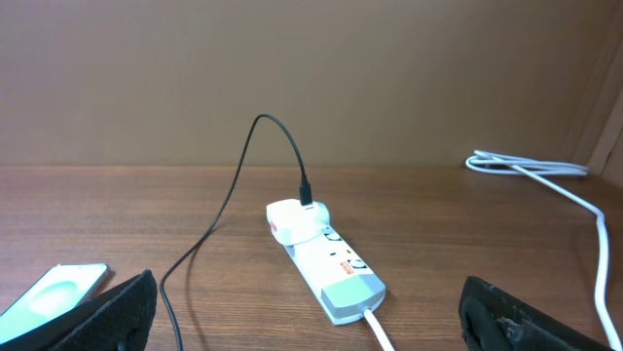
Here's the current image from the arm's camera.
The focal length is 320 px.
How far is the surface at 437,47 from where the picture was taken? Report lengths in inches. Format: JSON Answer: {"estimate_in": 21.8}
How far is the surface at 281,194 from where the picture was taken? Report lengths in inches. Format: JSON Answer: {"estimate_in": 21.3}
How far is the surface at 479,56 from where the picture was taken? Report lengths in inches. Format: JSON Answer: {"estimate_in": 22.0}
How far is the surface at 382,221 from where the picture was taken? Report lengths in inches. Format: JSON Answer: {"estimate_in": 18.3}
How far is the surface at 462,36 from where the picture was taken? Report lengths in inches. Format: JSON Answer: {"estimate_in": 21.5}
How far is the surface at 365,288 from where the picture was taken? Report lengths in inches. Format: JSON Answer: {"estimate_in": 12.4}
